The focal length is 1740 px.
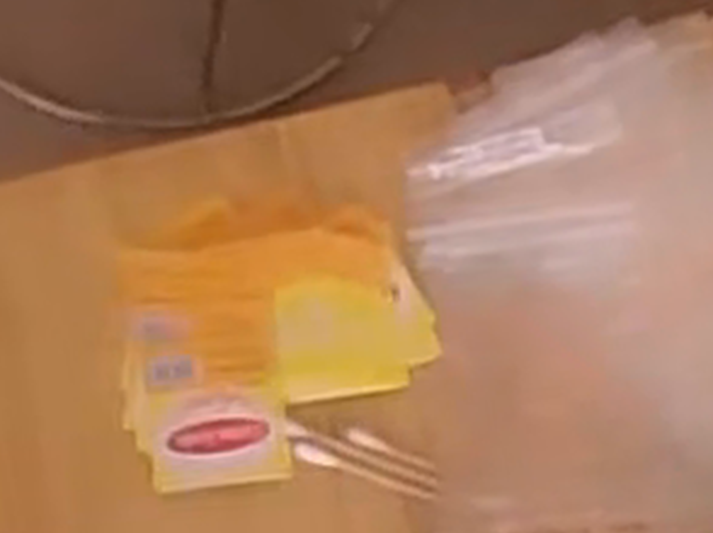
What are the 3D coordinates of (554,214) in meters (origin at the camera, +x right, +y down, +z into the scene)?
(0.058, -0.016, 0.521)

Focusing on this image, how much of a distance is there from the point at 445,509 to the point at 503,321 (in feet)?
0.19

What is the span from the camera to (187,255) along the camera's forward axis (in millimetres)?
514

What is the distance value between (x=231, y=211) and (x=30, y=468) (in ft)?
0.32

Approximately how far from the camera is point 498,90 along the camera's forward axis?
1.745 ft

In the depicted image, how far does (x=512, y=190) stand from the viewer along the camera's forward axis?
20.62 inches

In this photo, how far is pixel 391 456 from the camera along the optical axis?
50.6cm

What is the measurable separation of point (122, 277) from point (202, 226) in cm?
2.8

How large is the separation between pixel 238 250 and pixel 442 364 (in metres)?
0.07

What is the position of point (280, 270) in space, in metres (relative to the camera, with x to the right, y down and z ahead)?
(-0.022, 0.001, 0.513)

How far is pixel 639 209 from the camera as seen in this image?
52.0 centimetres

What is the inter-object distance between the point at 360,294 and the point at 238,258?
0.122 ft

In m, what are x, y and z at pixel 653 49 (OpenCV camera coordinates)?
(0.089, -0.066, 0.536)

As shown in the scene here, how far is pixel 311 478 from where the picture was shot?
505mm

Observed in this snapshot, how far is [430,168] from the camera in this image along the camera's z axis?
52.8 cm

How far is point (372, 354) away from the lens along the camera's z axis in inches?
20.00

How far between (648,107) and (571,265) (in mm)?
54

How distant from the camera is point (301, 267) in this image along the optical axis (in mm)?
515
